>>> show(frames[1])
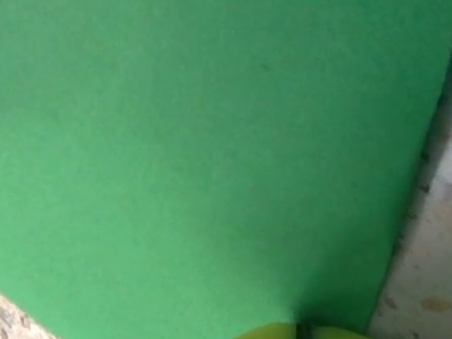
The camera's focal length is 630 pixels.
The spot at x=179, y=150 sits 8.7 centimetres from the camera.
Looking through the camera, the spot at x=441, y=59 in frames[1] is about 6.9 centimetres away.
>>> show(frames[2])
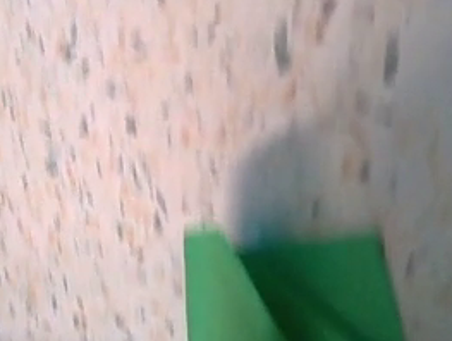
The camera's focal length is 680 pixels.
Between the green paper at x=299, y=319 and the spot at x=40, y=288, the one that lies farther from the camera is the spot at x=40, y=288.
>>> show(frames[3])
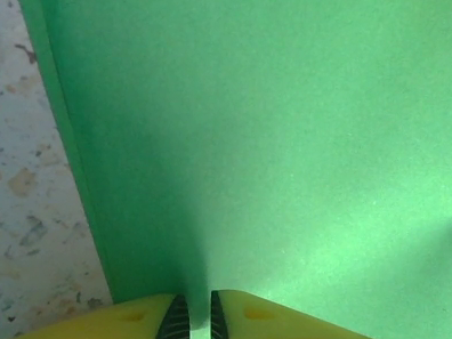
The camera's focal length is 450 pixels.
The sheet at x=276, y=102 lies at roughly 8.5 centimetres from the camera.
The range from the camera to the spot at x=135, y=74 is 6.7 centimetres.
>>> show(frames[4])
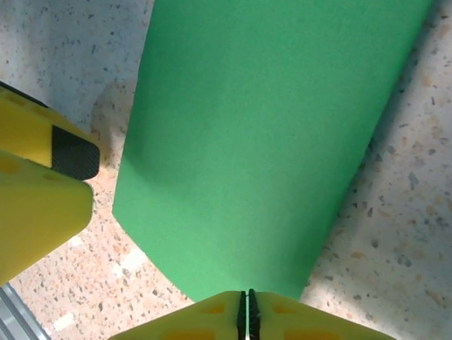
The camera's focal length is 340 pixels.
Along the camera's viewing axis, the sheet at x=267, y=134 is 10.9 centimetres out.
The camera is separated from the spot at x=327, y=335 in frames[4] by 6.7 centimetres.
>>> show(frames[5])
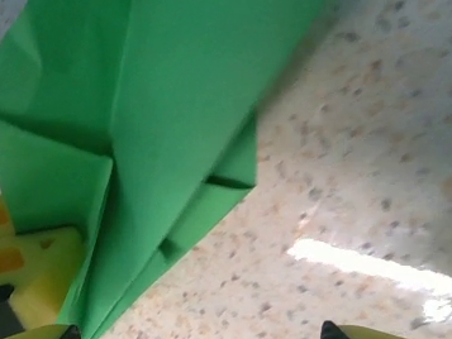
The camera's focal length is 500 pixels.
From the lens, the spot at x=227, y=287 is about 15.1 centimetres away.
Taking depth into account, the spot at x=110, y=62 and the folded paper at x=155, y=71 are 1.8 centimetres apart.
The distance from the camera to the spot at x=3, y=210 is 16.7 centimetres.
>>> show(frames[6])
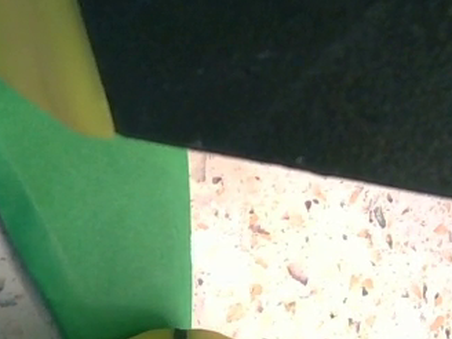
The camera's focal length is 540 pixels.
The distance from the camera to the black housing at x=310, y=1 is 3.9 centimetres.
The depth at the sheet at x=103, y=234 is 8.5 centimetres.
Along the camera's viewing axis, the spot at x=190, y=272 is 9.6 centimetres out.
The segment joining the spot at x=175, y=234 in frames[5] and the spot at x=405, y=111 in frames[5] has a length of 7.7 centimetres.
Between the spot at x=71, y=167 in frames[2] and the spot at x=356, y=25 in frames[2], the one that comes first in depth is the spot at x=356, y=25 in frames[2].
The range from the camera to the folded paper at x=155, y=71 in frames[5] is 13.2 centimetres.
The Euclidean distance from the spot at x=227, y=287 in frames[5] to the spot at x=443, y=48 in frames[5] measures 9.1 centimetres.
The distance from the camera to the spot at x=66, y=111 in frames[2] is 12.3 centimetres.
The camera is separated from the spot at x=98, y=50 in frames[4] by 16.0 centimetres.
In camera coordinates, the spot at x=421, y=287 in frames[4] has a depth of 9.0 centimetres.
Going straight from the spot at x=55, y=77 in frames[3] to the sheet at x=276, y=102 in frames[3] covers 4.1 centimetres.
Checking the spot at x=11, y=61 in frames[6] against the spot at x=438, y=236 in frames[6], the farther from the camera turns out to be the spot at x=438, y=236 in frames[6].
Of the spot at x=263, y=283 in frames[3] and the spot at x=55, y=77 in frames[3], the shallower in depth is the spot at x=55, y=77 in frames[3].
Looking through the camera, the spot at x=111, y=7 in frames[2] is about 10.9 centimetres away.
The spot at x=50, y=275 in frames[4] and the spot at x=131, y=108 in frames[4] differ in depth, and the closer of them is the spot at x=131, y=108 in frames[4].
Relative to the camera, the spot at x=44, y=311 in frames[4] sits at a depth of 22.7 centimetres.
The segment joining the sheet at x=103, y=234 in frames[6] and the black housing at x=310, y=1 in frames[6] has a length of 5.8 centimetres.
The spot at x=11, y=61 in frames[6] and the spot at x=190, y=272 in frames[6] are 5.1 centimetres apart.
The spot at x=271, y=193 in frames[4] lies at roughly 11.1 centimetres from the camera.
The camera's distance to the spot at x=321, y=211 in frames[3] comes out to 10.4 centimetres.
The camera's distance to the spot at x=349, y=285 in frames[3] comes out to 12.2 centimetres.
